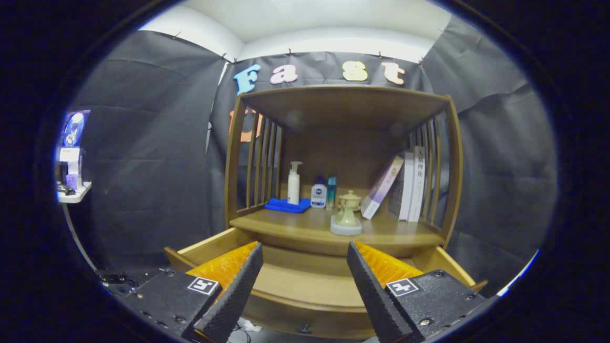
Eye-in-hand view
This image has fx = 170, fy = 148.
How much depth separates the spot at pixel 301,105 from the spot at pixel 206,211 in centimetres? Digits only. 63.9
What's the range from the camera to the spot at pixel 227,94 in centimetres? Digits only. 111.4
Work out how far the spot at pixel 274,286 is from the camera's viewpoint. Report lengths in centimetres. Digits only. 28.0
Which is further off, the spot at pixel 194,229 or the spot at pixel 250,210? spot at pixel 194,229
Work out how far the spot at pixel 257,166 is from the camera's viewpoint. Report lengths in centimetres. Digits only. 52.8
